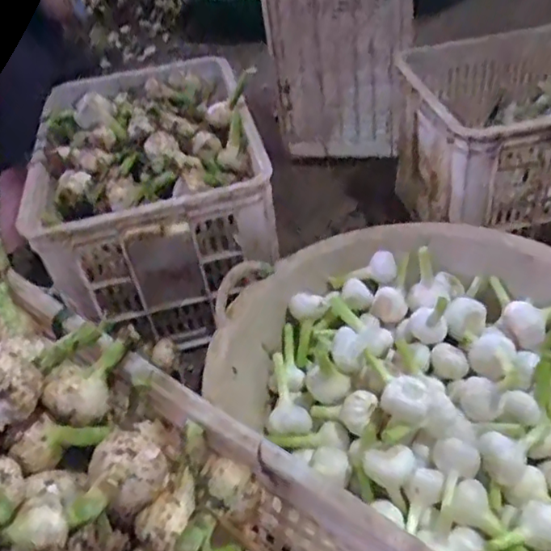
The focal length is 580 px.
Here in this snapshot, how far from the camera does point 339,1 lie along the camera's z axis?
108.1cm

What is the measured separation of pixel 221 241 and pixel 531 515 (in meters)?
0.509

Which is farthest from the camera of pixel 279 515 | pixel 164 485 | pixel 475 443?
pixel 475 443

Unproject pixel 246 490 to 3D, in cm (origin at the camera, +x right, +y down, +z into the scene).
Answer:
(-2.2, 16.4, 44.4)

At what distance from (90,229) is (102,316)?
0.146 meters

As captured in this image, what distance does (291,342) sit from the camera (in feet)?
2.673

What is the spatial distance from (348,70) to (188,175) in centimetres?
49.0

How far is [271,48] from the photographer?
3.847 ft

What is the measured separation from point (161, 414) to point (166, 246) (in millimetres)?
360

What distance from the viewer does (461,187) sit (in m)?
0.882

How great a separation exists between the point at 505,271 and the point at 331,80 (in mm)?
556

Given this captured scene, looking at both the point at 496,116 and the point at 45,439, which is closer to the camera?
the point at 45,439

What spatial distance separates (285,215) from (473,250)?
0.372 meters

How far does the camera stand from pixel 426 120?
3.082 feet

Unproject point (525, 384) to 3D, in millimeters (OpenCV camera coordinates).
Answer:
(303, 133, 706)

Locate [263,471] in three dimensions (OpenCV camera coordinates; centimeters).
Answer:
(-0.9, 15.2, 45.1)

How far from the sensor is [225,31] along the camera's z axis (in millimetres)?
1727

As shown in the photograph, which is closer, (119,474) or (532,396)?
(119,474)

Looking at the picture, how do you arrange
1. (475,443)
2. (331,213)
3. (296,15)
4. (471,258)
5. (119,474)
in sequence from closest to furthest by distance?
(119,474), (475,443), (471,258), (296,15), (331,213)

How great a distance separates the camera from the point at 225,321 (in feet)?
2.519

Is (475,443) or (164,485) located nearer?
(164,485)

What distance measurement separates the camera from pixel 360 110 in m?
1.202

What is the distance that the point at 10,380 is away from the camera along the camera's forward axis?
42.2cm
